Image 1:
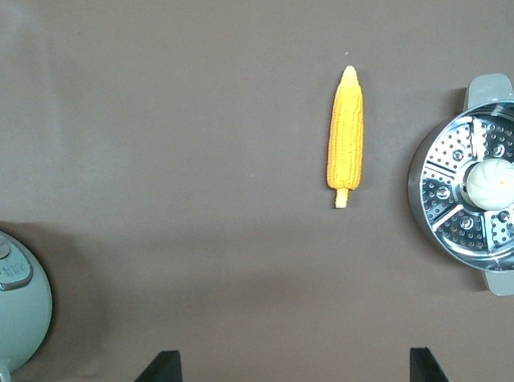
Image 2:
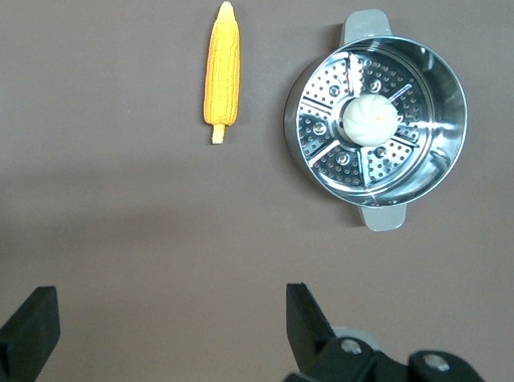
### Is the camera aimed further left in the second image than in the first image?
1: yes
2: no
2: no

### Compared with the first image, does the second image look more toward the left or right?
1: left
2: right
2: right

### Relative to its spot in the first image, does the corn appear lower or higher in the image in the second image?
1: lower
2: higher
2: higher

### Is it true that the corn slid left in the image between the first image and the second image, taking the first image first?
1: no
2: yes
2: yes

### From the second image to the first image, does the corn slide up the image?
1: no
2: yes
1: no

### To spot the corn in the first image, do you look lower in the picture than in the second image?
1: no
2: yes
2: yes

